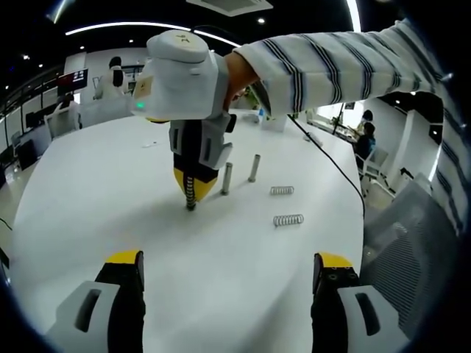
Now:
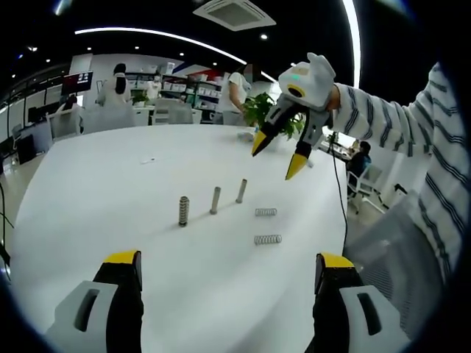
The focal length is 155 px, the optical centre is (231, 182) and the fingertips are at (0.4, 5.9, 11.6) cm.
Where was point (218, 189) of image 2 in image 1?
[229, 165]
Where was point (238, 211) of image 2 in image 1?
[252, 190]
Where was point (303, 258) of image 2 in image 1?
[326, 238]
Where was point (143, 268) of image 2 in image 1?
[146, 265]
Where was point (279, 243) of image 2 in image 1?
[300, 224]
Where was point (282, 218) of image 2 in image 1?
[300, 196]
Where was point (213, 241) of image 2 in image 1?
[226, 225]
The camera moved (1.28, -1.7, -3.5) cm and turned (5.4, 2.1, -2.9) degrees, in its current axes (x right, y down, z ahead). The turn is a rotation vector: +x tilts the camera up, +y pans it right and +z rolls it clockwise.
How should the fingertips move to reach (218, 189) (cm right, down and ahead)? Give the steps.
In image 1: (229, 165)
Lens distortion: small
Corrected for the turn = (229, 165) rotated by (-5.4, -2.1, 2.9) degrees = (224, 179)
Disparity in y = 179 − 189 = -10 px
Pixels from centre = 179 − 182 = -3 px
Depth = (focal length × move down − pixels from centre × move ahead) / disparity = (155 × (-1.7) − (-3) × (-3.5)) / (-10) = (-263.5 − 10.5) / (-10) = -274 / (-10) = 27.4 cm
Right of the camera = (x − centre x) × depth / focal length = (218 − 231) × 27.4 / 155 = -2.3 cm
Down from the camera = (y − centre y) × depth / focal length = (189 − 182) × 27.4 / 155 = 1.2 cm
Offset = (right, down, depth) − fingertips = (-2.3, 1.2, 27.4) − (0.4, 5.9, 11.6) = (-2.7, -4.7, 15.8) cm
If I closed now, would that point be between the fingertips? no
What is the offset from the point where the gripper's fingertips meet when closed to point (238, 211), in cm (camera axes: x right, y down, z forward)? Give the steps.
In image 1: (252, 190)
Lens distortion: small
Corrected for the turn = (252, 190) rotated by (-5.4, -2.1, 2.9) degrees = (246, 206)
Disparity in x = 246 − 238 = 8 px, too small to triangulate
Depth ≈ 33.2 cm
Right of the camera = (x − centre x) × depth / focal length = (238 − 231) × 33.2 / 155 = 1.5 cm
Down from the camera = (y − centre y) × depth / focal length = (211 − 182) × 33.2 / 155 = 6.2 cm
Offset = (right, down, depth) − fingertips = (1.5, 6.2, 33.2) − (0.4, 5.9, 11.6) = (1.1, 0.3, 21.6) cm
If I closed now, would that point be between the fingertips? no
